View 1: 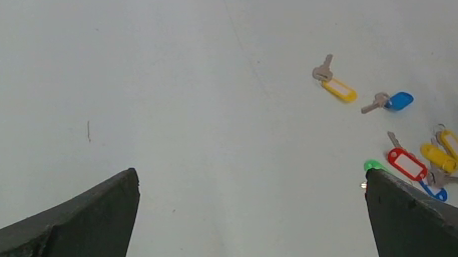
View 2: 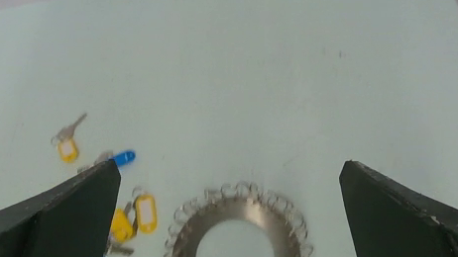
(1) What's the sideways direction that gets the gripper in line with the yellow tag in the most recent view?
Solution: left
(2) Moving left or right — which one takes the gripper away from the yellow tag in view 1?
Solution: left
